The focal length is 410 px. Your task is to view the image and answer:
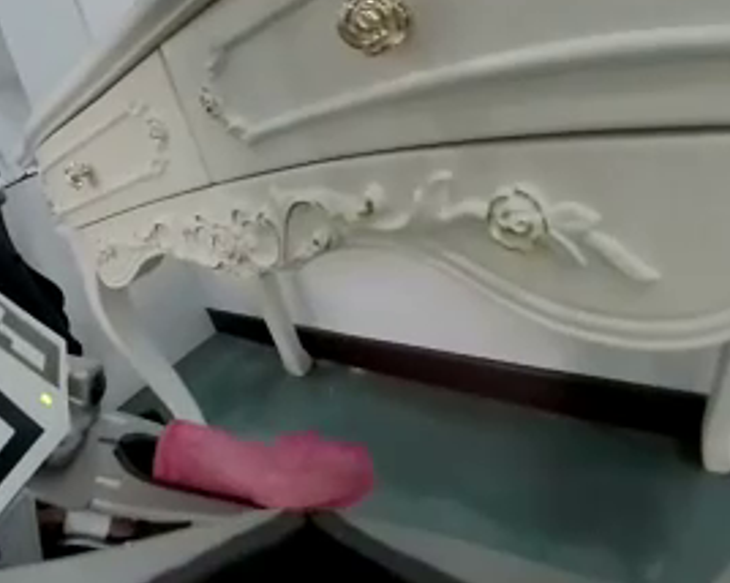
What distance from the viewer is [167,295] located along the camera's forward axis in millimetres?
1310

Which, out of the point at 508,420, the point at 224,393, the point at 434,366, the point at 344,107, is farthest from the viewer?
the point at 224,393

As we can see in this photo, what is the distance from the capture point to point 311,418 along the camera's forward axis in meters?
0.975

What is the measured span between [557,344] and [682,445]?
11.86 inches

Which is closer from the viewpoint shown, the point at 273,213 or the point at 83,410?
the point at 83,410

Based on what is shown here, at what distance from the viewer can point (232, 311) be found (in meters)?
1.357

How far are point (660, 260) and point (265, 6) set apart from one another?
0.783 ft

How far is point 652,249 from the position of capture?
154 millimetres

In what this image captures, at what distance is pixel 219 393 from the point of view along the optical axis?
3.809ft

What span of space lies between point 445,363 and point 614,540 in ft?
1.555

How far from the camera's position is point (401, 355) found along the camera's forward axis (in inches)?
37.84

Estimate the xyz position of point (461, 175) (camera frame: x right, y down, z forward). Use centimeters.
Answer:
(4.7, -5.5, 19.3)

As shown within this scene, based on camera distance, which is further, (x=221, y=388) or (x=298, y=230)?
(x=221, y=388)

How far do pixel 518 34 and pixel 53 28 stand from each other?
4.719 ft

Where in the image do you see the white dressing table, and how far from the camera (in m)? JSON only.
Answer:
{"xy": [581, 23], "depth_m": 0.127}

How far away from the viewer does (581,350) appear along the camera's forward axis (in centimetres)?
70.4

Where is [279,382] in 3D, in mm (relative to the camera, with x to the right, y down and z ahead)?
(-240, 259, 1123)

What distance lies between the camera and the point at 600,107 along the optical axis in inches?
5.48
